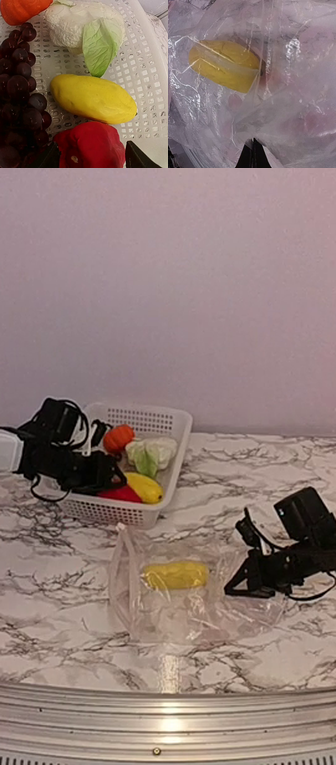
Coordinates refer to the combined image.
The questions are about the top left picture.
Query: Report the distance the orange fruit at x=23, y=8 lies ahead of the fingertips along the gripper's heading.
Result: Around 3 in.
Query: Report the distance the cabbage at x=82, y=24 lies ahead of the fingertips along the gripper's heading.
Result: Around 3 in.
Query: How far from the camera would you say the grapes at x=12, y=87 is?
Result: Around 3 in.
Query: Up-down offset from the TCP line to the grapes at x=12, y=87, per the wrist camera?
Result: 2 in up.
